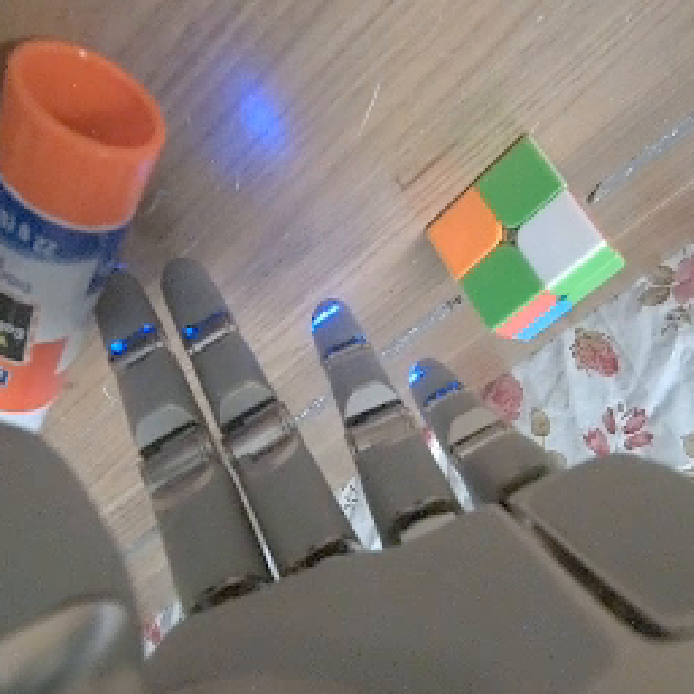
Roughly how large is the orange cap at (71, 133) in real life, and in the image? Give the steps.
True size ≈ 2.8 cm
Opposite edges: (40, 209), (104, 57)
Apparent size = √((104 − 40)² + (209 − 57)²) = 165 px
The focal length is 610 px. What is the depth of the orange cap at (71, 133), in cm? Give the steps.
Distance = focal length × true size ÷ apparent size = 610 × 2.8 ÷ 165 = 10.4 cm
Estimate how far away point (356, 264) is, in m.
0.242
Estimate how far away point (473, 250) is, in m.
0.234
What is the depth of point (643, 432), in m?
0.511
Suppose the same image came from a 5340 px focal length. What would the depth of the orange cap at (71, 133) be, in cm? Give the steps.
Distance = focal length × true size ÷ apparent size = 5340 × 2.8 ÷ 165 = 90.6 cm
